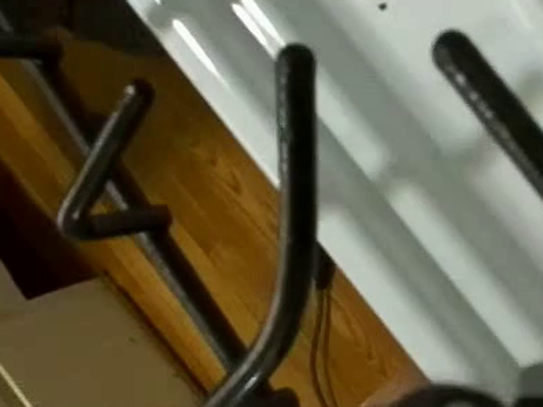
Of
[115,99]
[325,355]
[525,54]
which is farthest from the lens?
[115,99]

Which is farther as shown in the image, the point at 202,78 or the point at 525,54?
the point at 202,78

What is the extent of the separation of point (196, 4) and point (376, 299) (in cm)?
8.9

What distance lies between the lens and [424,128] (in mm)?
256

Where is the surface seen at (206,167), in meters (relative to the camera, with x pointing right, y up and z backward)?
(-0.099, 0.057, -1.690)

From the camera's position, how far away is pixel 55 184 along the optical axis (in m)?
1.98

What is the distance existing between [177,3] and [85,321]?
1.61 m

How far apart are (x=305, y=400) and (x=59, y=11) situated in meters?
0.73

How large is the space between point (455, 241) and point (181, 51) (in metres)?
0.09

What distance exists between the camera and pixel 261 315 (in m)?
1.70

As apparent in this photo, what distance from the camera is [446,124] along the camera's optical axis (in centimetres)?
25.3

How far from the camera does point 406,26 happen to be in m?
0.26

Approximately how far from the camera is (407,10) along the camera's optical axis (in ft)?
0.83

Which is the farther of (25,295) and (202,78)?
(25,295)

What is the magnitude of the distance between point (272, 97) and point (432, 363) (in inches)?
3.10

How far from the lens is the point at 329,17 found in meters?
0.27

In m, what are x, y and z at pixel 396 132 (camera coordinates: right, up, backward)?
(0.032, 0.018, -0.257)

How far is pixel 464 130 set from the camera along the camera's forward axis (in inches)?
9.84

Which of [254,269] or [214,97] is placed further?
[254,269]

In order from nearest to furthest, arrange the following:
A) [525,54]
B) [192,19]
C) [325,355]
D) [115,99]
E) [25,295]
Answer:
[525,54] → [192,19] → [325,355] → [115,99] → [25,295]

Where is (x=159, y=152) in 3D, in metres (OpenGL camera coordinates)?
(-0.177, 0.083, -1.759)

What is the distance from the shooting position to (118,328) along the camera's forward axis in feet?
6.10

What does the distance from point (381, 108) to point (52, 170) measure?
1763mm
